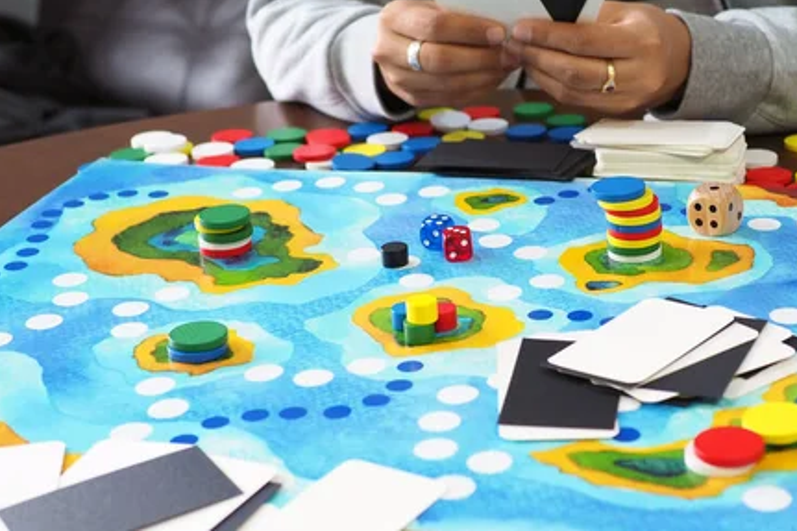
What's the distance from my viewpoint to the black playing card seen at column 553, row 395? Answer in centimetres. The black playing card seen at column 553, row 395 sits about 92 cm away.
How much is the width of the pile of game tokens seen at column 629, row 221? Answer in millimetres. I'd say 27 mm.
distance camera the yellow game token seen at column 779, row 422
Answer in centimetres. Approximately 88 cm.
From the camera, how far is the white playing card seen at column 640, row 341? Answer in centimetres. 96 cm.
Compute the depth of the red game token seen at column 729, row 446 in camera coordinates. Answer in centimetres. It's roughly 86 cm from the lens.
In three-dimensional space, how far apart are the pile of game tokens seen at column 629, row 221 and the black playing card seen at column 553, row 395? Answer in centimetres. Looks like 16 cm.
